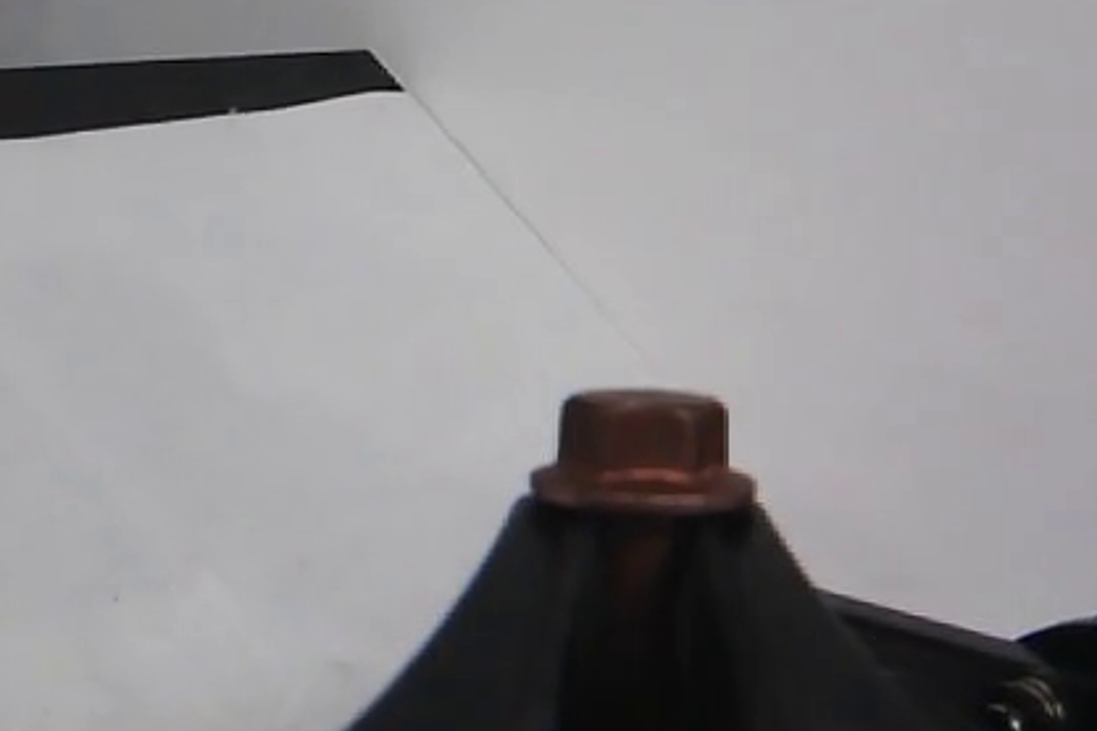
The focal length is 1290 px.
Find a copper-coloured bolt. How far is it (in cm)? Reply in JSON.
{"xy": [637, 450], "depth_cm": 10.6}
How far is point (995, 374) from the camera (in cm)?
70.3
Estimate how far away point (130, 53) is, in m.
0.977
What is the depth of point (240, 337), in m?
0.607
